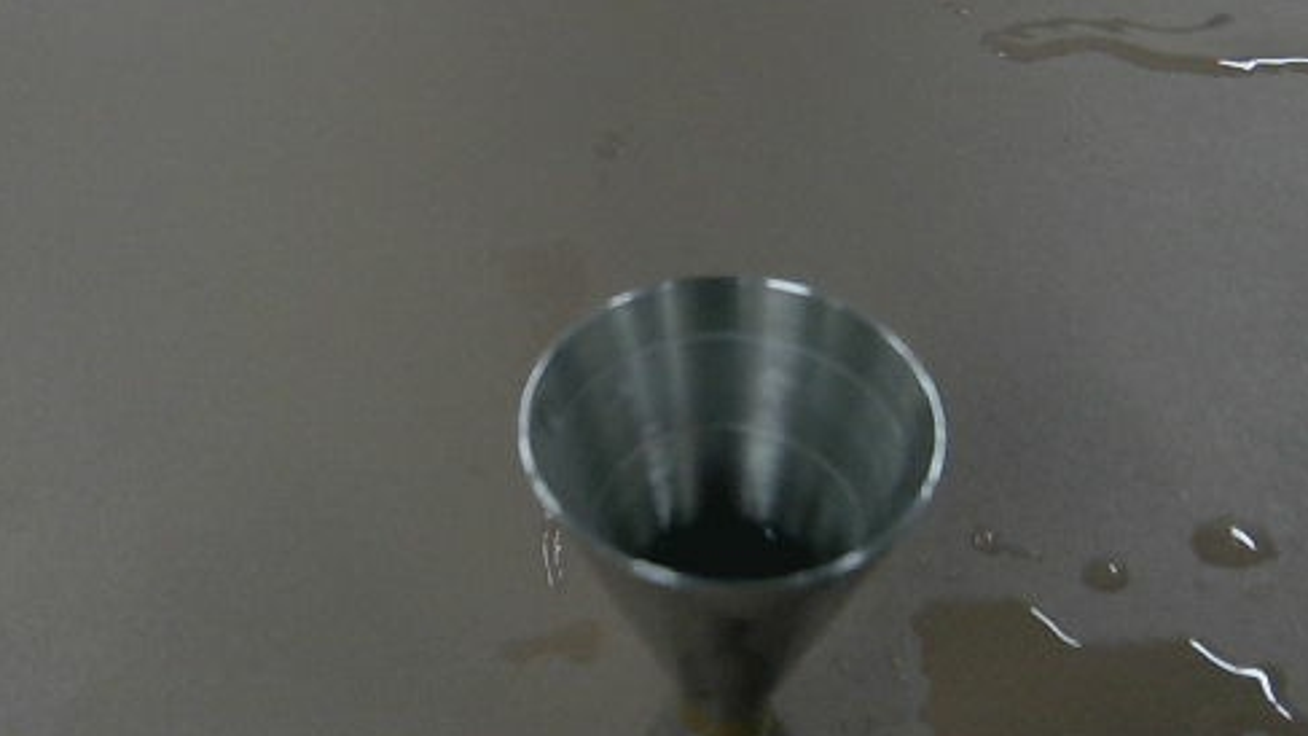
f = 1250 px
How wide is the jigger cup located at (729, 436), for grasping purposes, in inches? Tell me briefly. Just about 2 inches.
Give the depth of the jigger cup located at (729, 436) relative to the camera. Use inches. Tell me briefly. Looks like 7 inches.
